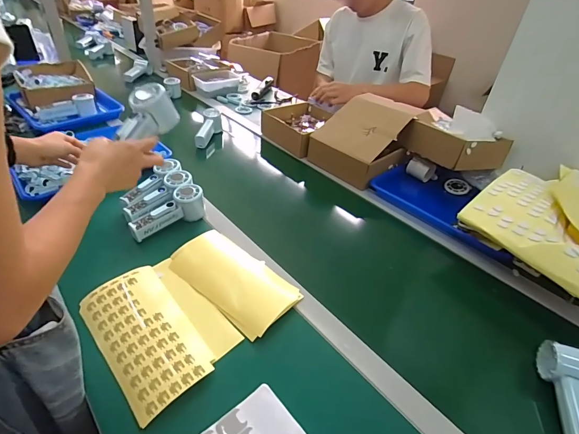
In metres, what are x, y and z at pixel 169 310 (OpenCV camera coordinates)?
(-0.186, 0.145, 0.522)

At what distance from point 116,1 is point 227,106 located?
1.716 meters

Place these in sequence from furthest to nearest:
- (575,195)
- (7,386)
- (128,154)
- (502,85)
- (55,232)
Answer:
(502,85) → (575,195) → (128,154) → (7,386) → (55,232)

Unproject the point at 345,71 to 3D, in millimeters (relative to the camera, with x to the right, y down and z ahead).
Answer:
(216, -571, 1329)

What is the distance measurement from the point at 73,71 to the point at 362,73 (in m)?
1.018

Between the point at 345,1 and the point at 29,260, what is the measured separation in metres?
1.245

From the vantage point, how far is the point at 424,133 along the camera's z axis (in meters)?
0.814

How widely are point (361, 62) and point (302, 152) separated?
578mm

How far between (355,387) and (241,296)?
21.7cm

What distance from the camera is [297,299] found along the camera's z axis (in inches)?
21.91

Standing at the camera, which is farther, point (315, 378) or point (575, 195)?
point (575, 195)

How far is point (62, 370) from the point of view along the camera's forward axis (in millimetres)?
395

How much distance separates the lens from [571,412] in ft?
1.429

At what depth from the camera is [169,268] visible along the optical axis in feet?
1.939

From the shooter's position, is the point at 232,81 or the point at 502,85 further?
the point at 232,81

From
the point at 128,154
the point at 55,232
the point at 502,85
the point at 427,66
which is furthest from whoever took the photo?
the point at 427,66

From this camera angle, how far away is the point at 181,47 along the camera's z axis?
1.424m

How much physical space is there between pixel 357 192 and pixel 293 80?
1166 millimetres

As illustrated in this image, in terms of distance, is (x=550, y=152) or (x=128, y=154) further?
(x=550, y=152)

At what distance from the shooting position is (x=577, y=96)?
0.776 meters

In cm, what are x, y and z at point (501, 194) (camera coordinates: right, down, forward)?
(40.0, -4.3, 65.1)

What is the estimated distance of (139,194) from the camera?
0.687 meters

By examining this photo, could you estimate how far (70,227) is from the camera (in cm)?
34.4
